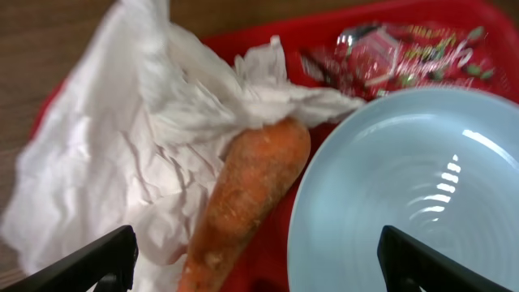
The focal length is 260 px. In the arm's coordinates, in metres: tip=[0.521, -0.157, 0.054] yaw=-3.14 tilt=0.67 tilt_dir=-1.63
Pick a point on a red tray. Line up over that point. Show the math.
Red tray: pixel (258, 275)
Where the gripper would land: (254, 231)
Offset right in the picture ~ 0.003 m
Offset up in the picture ~ -0.027 m
Picture right, in the arm's axes = (cos(yaw), sin(yaw)) = (cos(-3.14), sin(-3.14)) = (-1.000, -0.002)
Picture up, in the arm's axes = (-sin(yaw), cos(yaw)) = (0.002, -1.000)
Move = offset right * picture right + offset up * picture up = 0.003 * (-1.000, -0.002) + (-0.027) * (0.002, -1.000) = (-0.003, 0.027) m
New position = tip + move = (0.521, -0.157) + (-0.003, 0.027) = (0.518, -0.130) m
Length of the move = sqrt((-0.003)**2 + 0.027**2) = 0.027 m
Lined up already (within 0.02 m)? 0.027 >= 0.02, so no
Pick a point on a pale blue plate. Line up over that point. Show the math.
Pale blue plate: pixel (413, 167)
Where the gripper would land: (254, 231)
Offset right in the picture ~ 0.098 m
Offset up in the picture ~ 0.035 m
Picture right, in the arm's axes = (cos(yaw), sin(yaw)) = (cos(-3.14), sin(-3.14)) = (-1.000, -0.002)
Picture up, in the arm's axes = (-sin(yaw), cos(yaw)) = (0.002, -1.000)
Move = offset right * picture right + offset up * picture up = 0.098 * (-1.000, -0.002) + 0.035 * (0.002, -1.000) = (-0.098, -0.035) m
New position = tip + move = (0.521, -0.157) + (-0.098, -0.035) = (0.423, -0.192) m
Length of the move = sqrt((-0.098)**2 + (-0.035)**2) = 0.104 m
Lined up already (within 0.02 m)? 0.104 >= 0.02, so no
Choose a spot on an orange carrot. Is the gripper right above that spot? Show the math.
Orange carrot: pixel (269, 151)
Where the gripper would land: (254, 231)
Offset right in the picture ~ 0.006 m
Offset up in the picture ~ 0.036 m
Picture right, in the arm's axes = (cos(yaw), sin(yaw)) = (cos(-3.14), sin(-3.14)) = (-1.000, -0.002)
Picture up, in the arm's axes = (-sin(yaw), cos(yaw)) = (0.002, -1.000)
Move = offset right * picture right + offset up * picture up = 0.006 * (-1.000, -0.002) + 0.036 * (0.002, -1.000) = (-0.006, -0.036) m
New position = tip + move = (0.521, -0.157) + (-0.006, -0.036) = (0.515, -0.193) m
Length of the move = sqrt((-0.006)**2 + (-0.036)**2) = 0.036 m
Lined up (within 0.02 m)? 0.036 >= 0.02, so no
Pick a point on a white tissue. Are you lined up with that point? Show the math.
White tissue: pixel (119, 165)
Where the gripper would land: (254, 231)
Offset right in the picture ~ -0.071 m
Offset up in the picture ~ 0.031 m
Picture right, in the arm's axes = (cos(yaw), sin(yaw)) = (cos(-3.14), sin(-3.14)) = (-1.000, -0.002)
Picture up, in the arm's axes = (-sin(yaw), cos(yaw)) = (0.002, -1.000)
Move = offset right * picture right + offset up * picture up = -0.071 * (-1.000, -0.002) + 0.031 * (0.002, -1.000) = (0.071, -0.031) m
New position = tip + move = (0.521, -0.157) + (0.071, -0.031) = (0.592, -0.188) m
Length of the move = sqrt(0.071**2 + (-0.031)**2) = 0.077 m
Lined up (within 0.02 m)? 0.077 >= 0.02, so no
